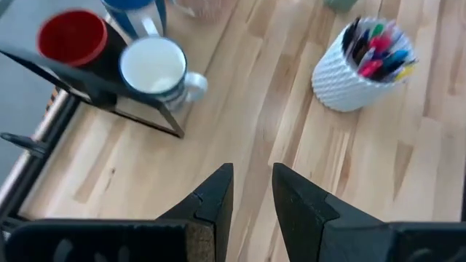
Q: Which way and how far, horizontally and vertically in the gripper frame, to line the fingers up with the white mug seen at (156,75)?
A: Left: 4.3 inches, up: 0.9 inches
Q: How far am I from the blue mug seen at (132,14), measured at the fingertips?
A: About 12.7 inches
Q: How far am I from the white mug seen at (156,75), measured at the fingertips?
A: About 9.3 inches
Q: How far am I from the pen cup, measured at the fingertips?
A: About 13.3 inches
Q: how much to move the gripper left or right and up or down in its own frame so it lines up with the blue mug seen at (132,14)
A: Left: 6.0 inches, up: 3.9 inches
